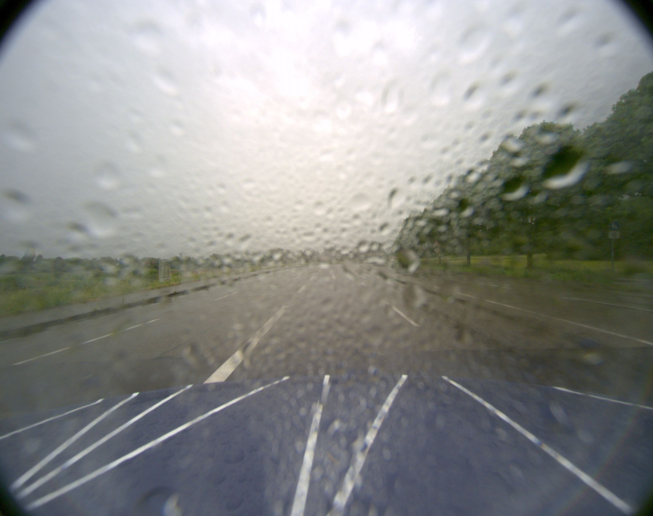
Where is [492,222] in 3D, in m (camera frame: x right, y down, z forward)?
(15.82, -3.63, 21.99)

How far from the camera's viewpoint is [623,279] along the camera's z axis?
12753mm

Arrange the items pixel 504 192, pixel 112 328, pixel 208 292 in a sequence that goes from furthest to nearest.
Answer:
1. pixel 504 192
2. pixel 208 292
3. pixel 112 328

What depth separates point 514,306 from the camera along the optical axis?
7.38 m

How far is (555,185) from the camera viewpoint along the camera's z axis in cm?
1378

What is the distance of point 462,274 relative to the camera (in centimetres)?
2046

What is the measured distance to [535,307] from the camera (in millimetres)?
7206

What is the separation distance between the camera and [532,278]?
43.7 feet

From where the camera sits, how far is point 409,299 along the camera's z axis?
28.9 feet

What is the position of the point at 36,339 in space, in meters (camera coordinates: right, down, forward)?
(-7.71, 2.08, 6.06)

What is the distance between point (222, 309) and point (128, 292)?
7.44 meters

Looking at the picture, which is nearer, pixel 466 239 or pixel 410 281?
pixel 410 281

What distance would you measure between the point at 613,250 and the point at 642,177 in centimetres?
4434

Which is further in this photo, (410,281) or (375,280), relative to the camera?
(375,280)

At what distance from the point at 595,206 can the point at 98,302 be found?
29175 mm

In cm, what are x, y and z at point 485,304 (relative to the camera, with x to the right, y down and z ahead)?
(528, 146, 770)

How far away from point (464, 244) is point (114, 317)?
33.7 metres

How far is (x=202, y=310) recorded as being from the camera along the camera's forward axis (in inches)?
328

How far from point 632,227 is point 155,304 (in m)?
63.1

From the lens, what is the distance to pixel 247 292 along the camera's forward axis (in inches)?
491

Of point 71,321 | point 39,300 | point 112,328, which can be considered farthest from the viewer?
point 39,300

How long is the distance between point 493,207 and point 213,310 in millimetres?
21529
